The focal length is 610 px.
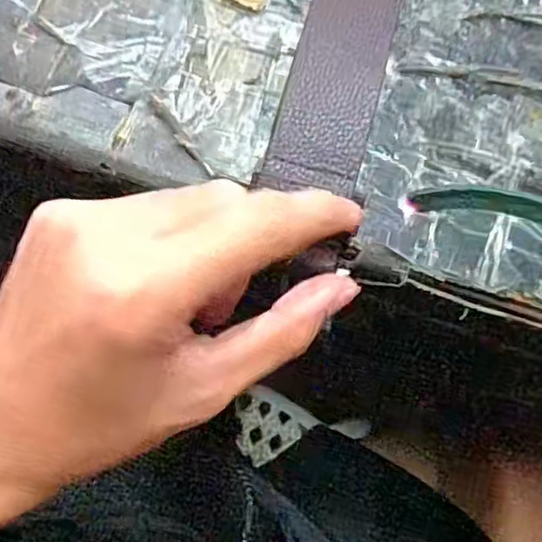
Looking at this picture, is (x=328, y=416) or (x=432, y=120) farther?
(x=328, y=416)

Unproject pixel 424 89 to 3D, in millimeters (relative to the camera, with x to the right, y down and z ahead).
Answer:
(62, -74, 260)

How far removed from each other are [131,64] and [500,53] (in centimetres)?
15.7

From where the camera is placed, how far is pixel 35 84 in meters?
0.23

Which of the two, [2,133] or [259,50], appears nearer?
[2,133]

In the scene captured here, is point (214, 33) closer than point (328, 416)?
Yes

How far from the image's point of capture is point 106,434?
0.587 ft

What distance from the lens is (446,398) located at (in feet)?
1.77

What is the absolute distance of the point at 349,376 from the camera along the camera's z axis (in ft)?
1.90

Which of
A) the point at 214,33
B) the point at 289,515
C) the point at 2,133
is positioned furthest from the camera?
the point at 289,515

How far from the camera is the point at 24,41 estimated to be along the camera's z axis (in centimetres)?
23.7

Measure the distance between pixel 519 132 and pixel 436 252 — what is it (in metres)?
0.07

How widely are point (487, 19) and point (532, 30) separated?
0.066 feet

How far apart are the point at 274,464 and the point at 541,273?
35.1 cm

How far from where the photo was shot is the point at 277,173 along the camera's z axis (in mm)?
224

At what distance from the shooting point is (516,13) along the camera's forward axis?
0.933 ft

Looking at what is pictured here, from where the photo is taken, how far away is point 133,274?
0.15m

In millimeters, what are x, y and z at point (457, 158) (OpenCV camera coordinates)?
(72, -44, 251)

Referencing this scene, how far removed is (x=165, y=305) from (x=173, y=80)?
0.12 metres

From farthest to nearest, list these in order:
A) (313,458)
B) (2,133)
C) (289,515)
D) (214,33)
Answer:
(313,458)
(289,515)
(214,33)
(2,133)

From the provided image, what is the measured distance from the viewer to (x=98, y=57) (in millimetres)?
242

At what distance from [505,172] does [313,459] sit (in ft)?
1.16

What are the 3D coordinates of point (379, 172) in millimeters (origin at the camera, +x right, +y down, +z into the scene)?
(40, -38, 240)
